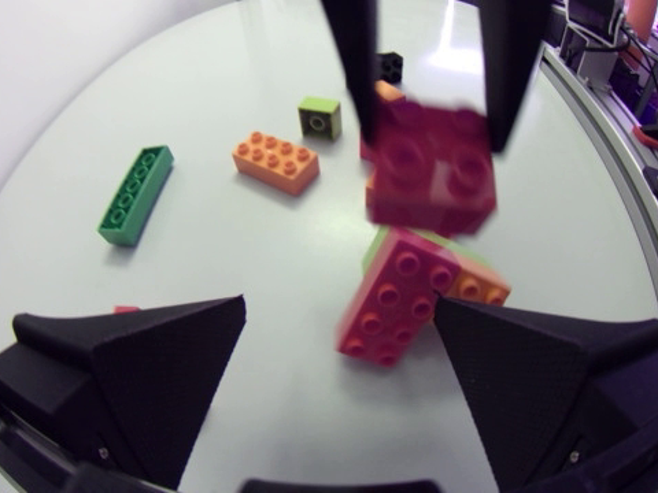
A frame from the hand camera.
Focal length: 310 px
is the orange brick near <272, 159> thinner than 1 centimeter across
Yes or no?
no
